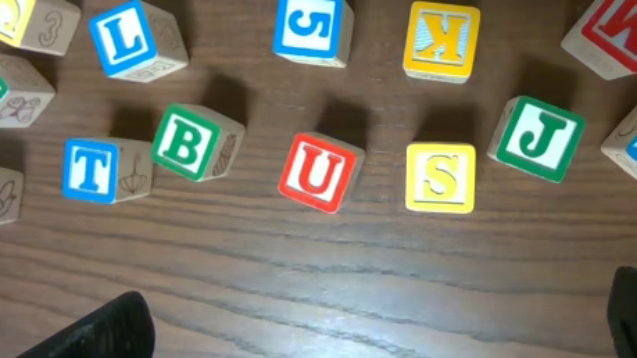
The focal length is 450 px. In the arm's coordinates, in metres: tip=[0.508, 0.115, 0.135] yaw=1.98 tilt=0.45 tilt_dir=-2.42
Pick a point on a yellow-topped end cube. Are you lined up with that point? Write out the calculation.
Yellow-topped end cube: pixel (4, 7)
Going straight down, the gripper lands at: (406, 224)
Error right in the picture ≈ -0.203 m
Error up in the picture ≈ 0.109 m
Picture right, in the arm's axes = (cos(yaw), sin(yaw)) = (cos(1.98), sin(1.98)) = (-0.398, 0.917)
Picture up, in the arm's axes = (-sin(yaw), cos(yaw)) = (-0.917, -0.398)
Move = error right × picture right + error up × picture up = -0.203 × (-0.398, 0.917) + 0.109 × (-0.917, -0.398) = (-0.019, -0.230) m
New position = tip + move = (0.508, 0.115) + (-0.019, -0.230) = (0.489, -0.115) m
Length of the move = √((-0.019)² + (-0.230)²) = 0.231 m
Lined up (within 0.02 m)? 0.231 ≥ 0.02, so no
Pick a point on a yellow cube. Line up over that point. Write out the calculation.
Yellow cube: pixel (440, 185)
Going straight down, the gripper lands at: (406, 224)
Error right in the picture ≈ 0.016 m
Error up in the picture ≈ 0.022 m
Picture right, in the arm's axes = (cos(yaw), sin(yaw)) = (cos(1.98), sin(1.98)) = (-0.398, 0.917)
Picture up, in the arm's axes = (-sin(yaw), cos(yaw)) = (-0.917, -0.398)
Move = error right × picture right + error up × picture up = 0.016 × (-0.398, 0.917) + 0.022 × (-0.917, -0.398) = (-0.027, 0.006) m
New position = tip + move = (0.508, 0.115) + (-0.027, 0.006) = (0.481, 0.121) m
Length of the move = √((-0.027)² + 0.006²) = 0.028 m
Lined up to begin with (within 0.02 m)? 0.028 ≥ 0.02, so no
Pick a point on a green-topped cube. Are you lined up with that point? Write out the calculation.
Green-topped cube: pixel (539, 132)
Going straight down, the gripper lands at: (406, 224)
Error right in the picture ≈ 0.058 m
Error up in the picture ≈ 0.046 m
Picture right, in the arm's axes = (cos(yaw), sin(yaw)) = (cos(1.98), sin(1.98)) = (-0.398, 0.917)
Picture up, in the arm's axes = (-sin(yaw), cos(yaw)) = (-0.917, -0.398)
Move = error right × picture right + error up × picture up = 0.058 × (-0.398, 0.917) + 0.046 × (-0.917, -0.398) = (-0.065, 0.035) m
New position = tip + move = (0.508, 0.115) + (-0.065, 0.035) = (0.443, 0.150) m
Length of the move = √((-0.065)² + 0.035²) = 0.074 m
Lined up (within 0.02 m)? 0.074 ≥ 0.02, so no
